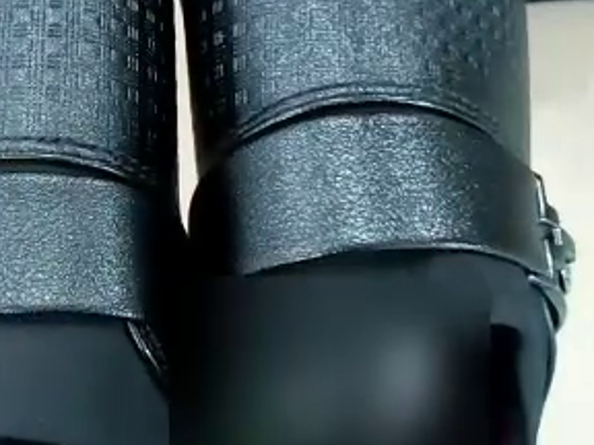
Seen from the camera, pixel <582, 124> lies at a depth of 49.9 centimetres.
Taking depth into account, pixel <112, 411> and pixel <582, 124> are 46.5 centimetres apart.
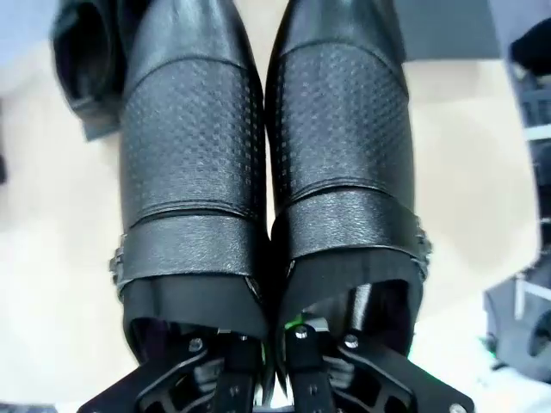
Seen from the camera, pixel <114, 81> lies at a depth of 24.1 centimetres.
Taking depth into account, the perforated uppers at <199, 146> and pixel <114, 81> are 18.5 centimetres apart.
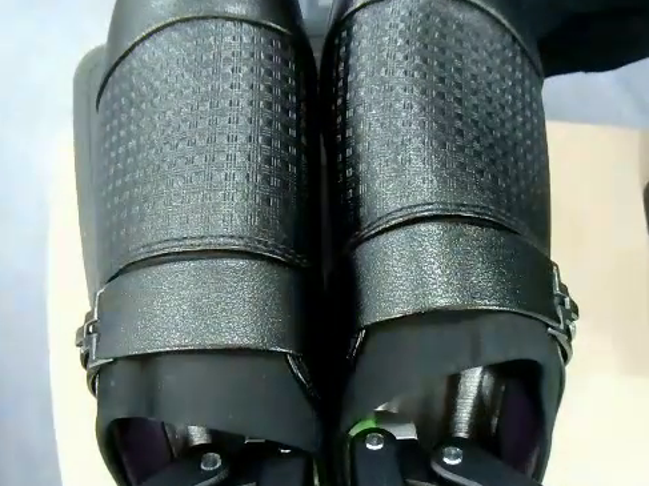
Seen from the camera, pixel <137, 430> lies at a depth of 12.0 centimetres.
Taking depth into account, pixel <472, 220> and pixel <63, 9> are 169.1 centimetres apart.
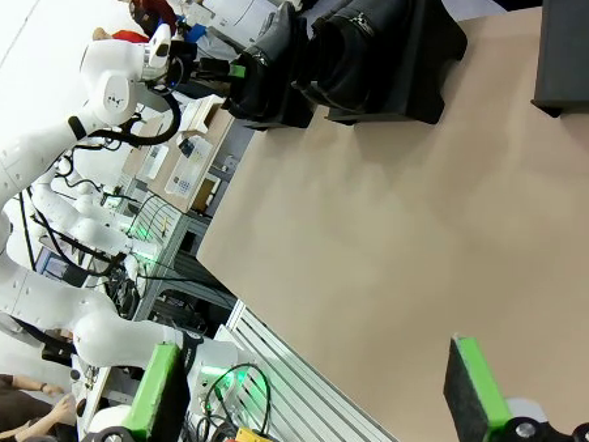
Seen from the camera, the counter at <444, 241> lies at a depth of 54.9 centimetres.
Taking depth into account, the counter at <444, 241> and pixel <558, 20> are 28.9 centimetres apart.
